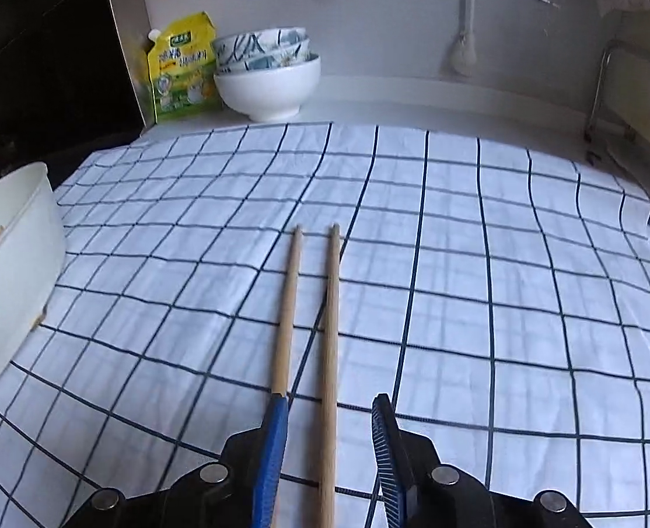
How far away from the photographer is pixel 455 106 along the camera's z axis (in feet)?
1.468

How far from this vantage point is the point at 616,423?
0.123 metres

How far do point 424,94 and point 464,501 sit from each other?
19.65 inches

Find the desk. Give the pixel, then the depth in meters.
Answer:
(443, 96), 0.444 meters

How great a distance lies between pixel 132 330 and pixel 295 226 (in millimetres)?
132

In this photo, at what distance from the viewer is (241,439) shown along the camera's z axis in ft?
0.278

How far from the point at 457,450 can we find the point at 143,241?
26.4 cm

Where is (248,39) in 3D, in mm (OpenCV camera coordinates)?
(-84, -254, 337)

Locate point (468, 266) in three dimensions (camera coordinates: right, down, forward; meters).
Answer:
(0.090, -0.001, 0.214)

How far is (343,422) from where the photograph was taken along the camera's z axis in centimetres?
14.7

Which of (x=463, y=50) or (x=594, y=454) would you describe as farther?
(x=463, y=50)

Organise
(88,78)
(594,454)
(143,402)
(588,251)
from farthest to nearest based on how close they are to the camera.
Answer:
(88,78), (588,251), (143,402), (594,454)

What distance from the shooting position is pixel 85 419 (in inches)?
5.97

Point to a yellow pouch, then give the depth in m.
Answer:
(181,66), 0.476 m

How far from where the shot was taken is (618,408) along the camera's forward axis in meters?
0.129

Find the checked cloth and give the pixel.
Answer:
(502,306)

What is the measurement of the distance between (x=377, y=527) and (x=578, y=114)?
0.546m

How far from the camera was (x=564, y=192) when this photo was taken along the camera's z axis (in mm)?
262

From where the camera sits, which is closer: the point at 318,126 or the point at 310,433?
the point at 310,433

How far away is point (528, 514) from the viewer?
5.5 centimetres
